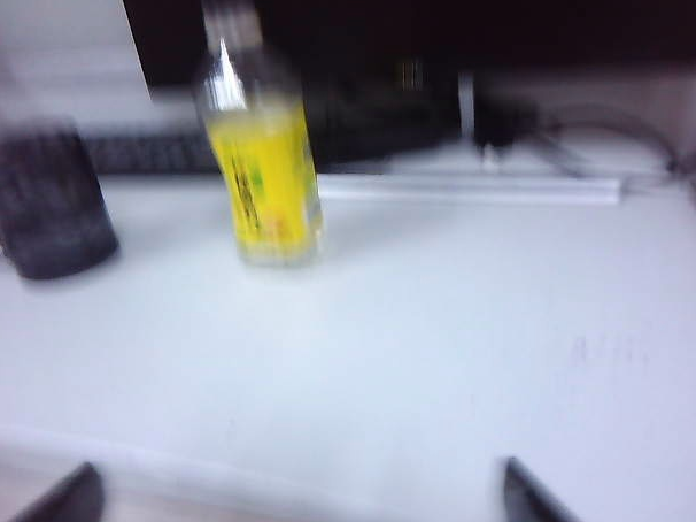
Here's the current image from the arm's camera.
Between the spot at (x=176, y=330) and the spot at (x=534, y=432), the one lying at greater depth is the spot at (x=176, y=330).
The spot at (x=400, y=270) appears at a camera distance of 353 millimeters.
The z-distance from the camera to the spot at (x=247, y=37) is 301 millimeters.
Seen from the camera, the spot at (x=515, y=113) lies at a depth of 522 millimeters.
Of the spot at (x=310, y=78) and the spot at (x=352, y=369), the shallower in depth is the spot at (x=352, y=369).
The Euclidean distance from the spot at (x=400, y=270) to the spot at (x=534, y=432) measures 152 millimeters.
